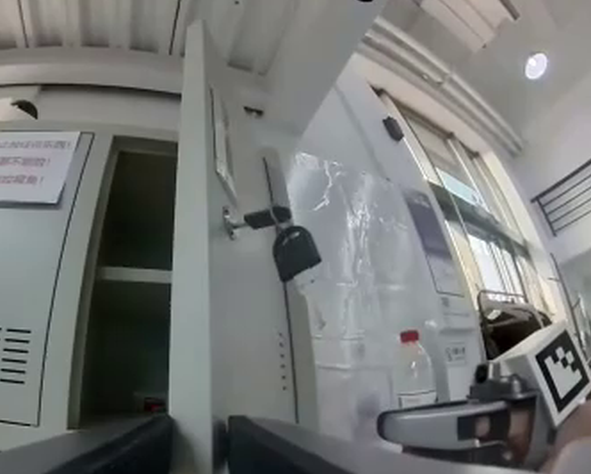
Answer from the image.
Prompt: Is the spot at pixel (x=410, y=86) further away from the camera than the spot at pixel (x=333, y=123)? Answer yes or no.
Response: Yes.

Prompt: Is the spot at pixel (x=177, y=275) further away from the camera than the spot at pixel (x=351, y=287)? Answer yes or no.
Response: No.

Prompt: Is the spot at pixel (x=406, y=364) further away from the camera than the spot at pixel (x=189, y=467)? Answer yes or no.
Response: Yes.

